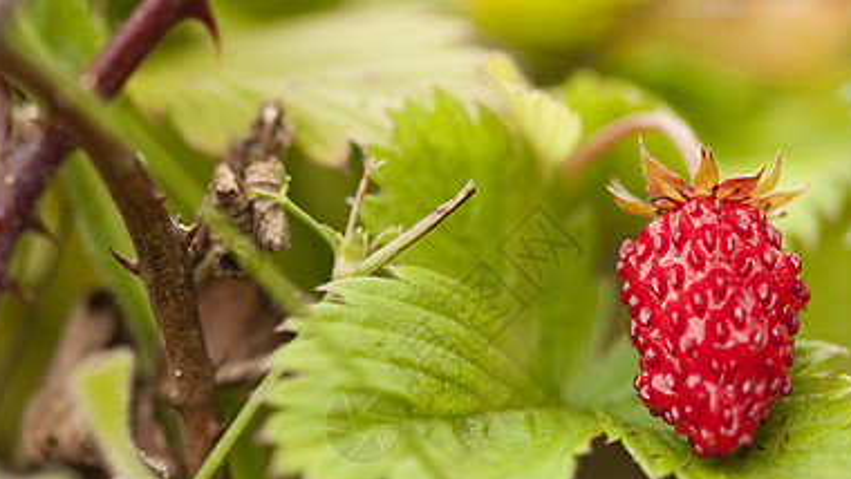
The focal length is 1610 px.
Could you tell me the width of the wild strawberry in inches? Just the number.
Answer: 0.4
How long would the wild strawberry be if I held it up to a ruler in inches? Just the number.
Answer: 0.8
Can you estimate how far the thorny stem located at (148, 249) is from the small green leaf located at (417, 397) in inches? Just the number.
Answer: 0.7
